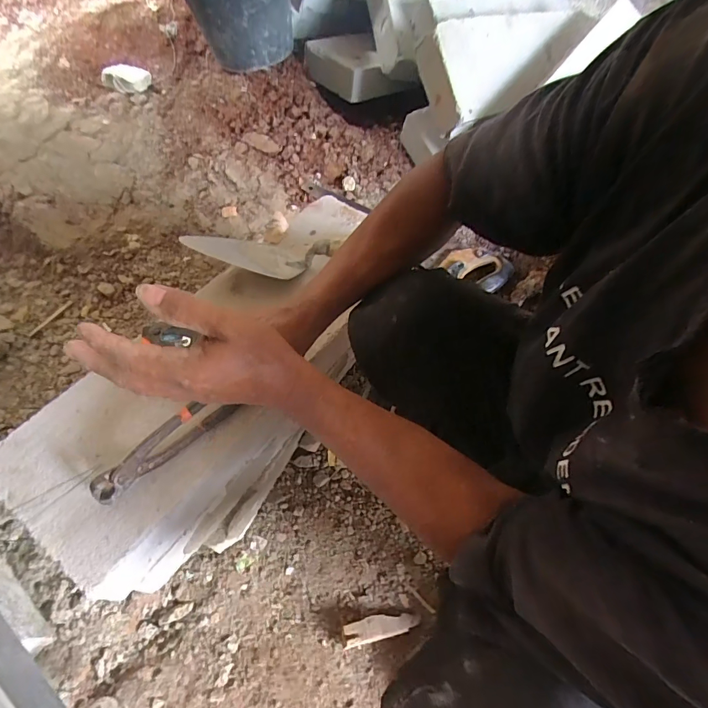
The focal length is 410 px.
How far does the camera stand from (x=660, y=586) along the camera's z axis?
183mm

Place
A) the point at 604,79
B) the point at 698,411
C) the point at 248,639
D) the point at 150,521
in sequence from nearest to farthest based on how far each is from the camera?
the point at 698,411
the point at 604,79
the point at 150,521
the point at 248,639

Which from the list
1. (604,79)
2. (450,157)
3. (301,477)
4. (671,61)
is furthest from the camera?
(301,477)

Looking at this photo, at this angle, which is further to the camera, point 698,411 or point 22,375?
point 22,375

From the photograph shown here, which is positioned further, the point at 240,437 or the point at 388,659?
the point at 388,659

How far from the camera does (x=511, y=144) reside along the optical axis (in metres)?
0.312

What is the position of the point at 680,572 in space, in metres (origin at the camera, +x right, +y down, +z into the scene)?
(0.144, 0.097, 0.179)

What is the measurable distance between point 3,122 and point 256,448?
3.966 ft

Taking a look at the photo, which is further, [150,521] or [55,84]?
[55,84]

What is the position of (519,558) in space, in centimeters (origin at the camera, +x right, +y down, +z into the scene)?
(10.5, 13.0, 25.7)

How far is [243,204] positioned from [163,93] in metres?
0.439

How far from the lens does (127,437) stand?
1.450 feet

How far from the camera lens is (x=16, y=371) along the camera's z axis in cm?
70.5

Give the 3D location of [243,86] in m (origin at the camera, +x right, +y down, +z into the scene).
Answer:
(-0.262, -0.637, 0.963)

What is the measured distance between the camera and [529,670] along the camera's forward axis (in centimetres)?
23.9

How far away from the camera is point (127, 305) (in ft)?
2.596

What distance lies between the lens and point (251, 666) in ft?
1.697

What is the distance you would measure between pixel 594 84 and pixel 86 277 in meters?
0.899

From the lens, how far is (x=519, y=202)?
309mm

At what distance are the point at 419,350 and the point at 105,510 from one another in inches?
13.42

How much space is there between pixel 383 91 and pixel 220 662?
4.028 feet

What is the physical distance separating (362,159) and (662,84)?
84.5cm

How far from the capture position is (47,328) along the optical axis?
753mm
